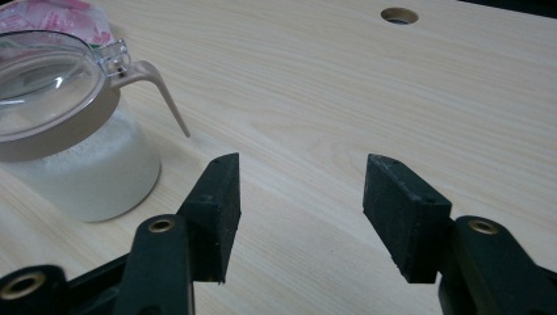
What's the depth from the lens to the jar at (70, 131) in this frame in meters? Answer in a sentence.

The range from the camera to the jar at (70, 131) is 0.149 m.

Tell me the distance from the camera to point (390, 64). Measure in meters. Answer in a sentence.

Point (390, 64) appears at a camera distance of 0.318 m.

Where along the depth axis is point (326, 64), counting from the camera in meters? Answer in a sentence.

Point (326, 64) appears at a camera distance of 0.322 m.

